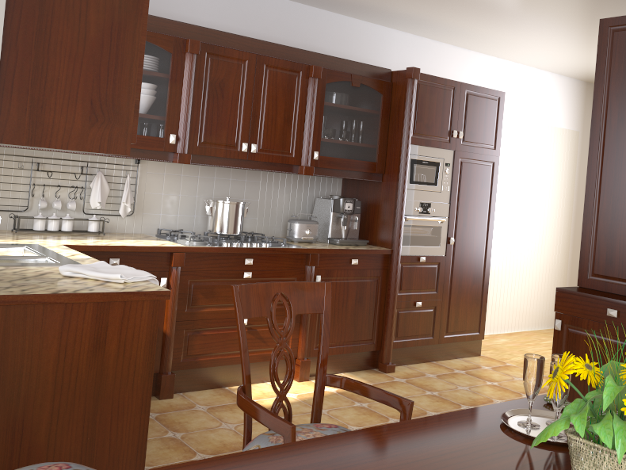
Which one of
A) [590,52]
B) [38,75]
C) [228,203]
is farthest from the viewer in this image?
[590,52]

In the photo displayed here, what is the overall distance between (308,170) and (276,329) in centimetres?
248

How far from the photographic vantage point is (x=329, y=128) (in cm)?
446

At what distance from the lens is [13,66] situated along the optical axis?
2054 millimetres

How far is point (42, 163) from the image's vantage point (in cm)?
385

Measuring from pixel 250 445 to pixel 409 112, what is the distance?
319 centimetres

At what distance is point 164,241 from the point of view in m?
3.94

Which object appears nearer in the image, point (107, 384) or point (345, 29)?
point (107, 384)

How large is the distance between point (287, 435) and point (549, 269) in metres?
5.69

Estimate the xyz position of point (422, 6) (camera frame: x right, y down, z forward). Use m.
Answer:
(0.73, -1.52, 4.54)

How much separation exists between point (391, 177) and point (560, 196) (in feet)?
9.14

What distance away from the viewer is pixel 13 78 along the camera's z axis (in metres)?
2.06

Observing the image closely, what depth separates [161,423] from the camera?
3471 mm

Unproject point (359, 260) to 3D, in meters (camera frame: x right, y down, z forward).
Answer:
(0.30, 0.16, 4.57)

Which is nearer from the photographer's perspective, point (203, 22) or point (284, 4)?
point (203, 22)

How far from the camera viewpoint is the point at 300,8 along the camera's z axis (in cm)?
476

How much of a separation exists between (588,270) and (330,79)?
1.93m

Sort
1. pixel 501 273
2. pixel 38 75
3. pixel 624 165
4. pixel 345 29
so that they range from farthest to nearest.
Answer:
pixel 501 273
pixel 345 29
pixel 624 165
pixel 38 75

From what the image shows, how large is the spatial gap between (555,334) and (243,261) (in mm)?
1727

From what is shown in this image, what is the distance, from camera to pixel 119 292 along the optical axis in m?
2.32

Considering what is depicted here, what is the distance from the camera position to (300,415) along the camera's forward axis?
12.3ft

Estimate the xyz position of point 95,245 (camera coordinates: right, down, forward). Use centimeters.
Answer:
(-107, 5, 349)

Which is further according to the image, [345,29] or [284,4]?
[345,29]
